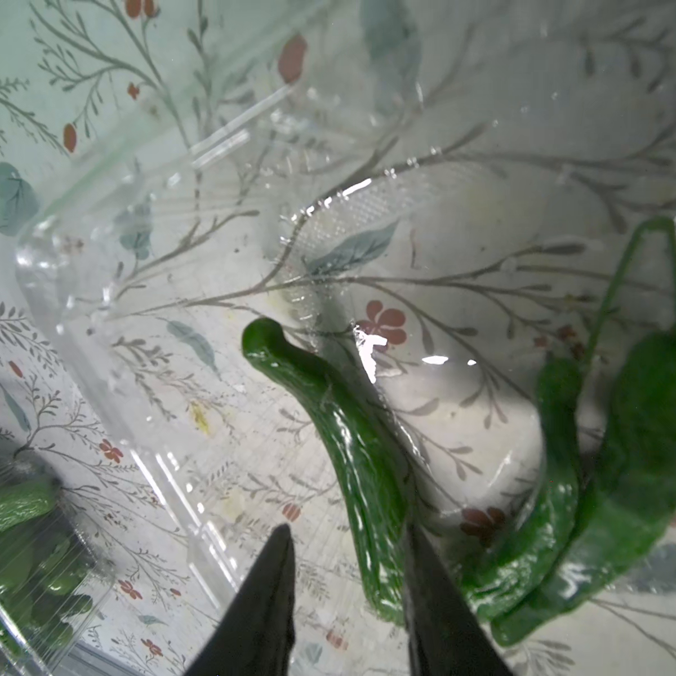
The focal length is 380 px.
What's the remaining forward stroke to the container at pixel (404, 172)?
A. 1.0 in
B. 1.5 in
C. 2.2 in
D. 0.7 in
B.

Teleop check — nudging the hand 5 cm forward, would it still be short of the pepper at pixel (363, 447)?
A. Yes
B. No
B.

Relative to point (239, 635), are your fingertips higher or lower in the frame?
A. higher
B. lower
A.

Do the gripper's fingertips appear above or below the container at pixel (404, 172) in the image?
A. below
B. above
A.

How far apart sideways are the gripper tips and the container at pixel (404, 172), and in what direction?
Right by 0.5 in.

